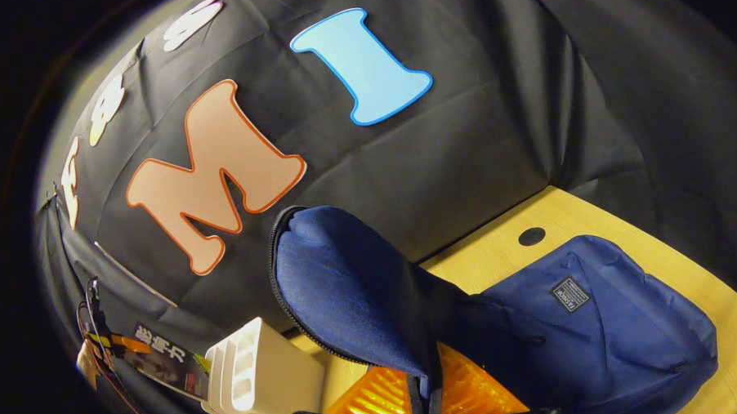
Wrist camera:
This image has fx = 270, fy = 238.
Q1. Which sits closer to the camera, the surface at x=366, y=296 or the surface at x=251, y=224, in this frame?
A1. the surface at x=366, y=296

Q2. Is the surface at x=386, y=201 more distant from the camera than 800 millimetres? Answer yes or no.
A2. no

Q3. what's the real distance the surface at x=447, y=194 to the surface at x=270, y=191
A3. 344 millimetres

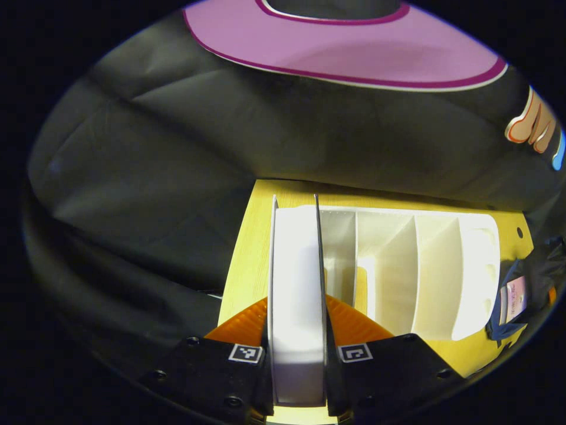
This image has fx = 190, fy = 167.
Q4. Which sits closer to the camera, the surface at x=310, y=239 or the surface at x=326, y=97, in this frame?
A4. the surface at x=310, y=239

Q5. Is the surface at x=392, y=169 more distant from the camera than 500 millimetres? Answer yes or no.
A5. no

Q6. what's the real distance the surface at x=392, y=169 to the surface at x=309, y=225
A6. 230 millimetres

